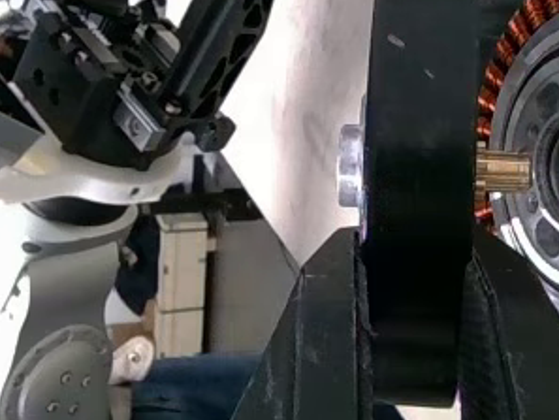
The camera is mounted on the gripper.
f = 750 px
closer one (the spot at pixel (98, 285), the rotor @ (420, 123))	The rotor @ (420, 123).
